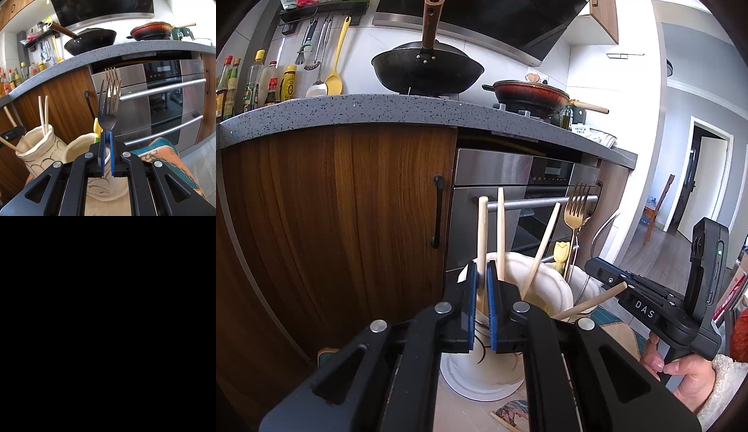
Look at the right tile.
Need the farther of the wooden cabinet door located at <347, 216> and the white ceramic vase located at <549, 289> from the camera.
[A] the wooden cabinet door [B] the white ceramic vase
[A] the wooden cabinet door
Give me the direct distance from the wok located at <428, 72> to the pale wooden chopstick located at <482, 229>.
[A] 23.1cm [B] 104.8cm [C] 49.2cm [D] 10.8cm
[C] 49.2cm
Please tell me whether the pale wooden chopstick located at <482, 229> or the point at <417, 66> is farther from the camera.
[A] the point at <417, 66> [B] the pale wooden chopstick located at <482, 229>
[A] the point at <417, 66>
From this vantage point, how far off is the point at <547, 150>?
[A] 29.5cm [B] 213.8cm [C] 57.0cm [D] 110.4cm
[C] 57.0cm
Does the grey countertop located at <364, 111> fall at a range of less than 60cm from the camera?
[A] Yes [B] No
[A] Yes
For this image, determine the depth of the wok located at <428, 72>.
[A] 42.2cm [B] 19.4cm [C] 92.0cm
[A] 42.2cm
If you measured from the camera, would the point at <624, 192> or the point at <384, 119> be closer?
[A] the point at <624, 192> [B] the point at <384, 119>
[B] the point at <384, 119>
